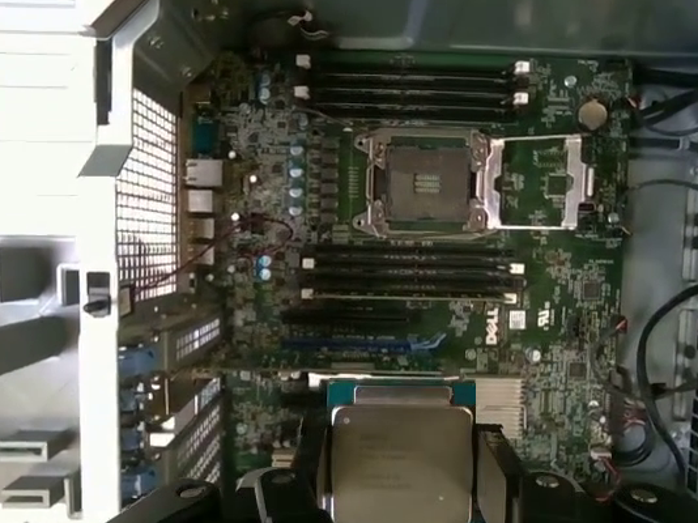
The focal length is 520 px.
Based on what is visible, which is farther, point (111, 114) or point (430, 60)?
point (430, 60)

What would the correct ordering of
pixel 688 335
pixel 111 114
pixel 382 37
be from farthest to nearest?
pixel 688 335, pixel 382 37, pixel 111 114

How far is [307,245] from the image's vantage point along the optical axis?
14.44 inches

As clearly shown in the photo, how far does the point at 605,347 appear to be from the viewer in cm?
36.9

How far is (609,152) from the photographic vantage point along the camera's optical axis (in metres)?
0.36

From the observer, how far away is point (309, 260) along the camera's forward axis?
0.35 m

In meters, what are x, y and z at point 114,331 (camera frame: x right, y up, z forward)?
(-0.100, -0.030, 0.220)

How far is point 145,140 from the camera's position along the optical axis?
28.1cm

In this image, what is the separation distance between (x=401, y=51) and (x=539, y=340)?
0.743ft

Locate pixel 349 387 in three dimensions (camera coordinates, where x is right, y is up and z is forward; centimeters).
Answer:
(0.0, -3.9, 15.9)

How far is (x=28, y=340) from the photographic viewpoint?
1.171 ft

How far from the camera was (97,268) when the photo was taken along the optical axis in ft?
0.72

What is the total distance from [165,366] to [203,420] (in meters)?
0.08

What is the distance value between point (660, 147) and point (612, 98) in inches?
2.23

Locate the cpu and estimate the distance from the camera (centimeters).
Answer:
(400, 473), 15.3 centimeters

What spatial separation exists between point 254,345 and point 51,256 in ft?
0.55

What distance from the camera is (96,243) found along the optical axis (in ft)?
0.72

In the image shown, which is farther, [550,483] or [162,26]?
[162,26]
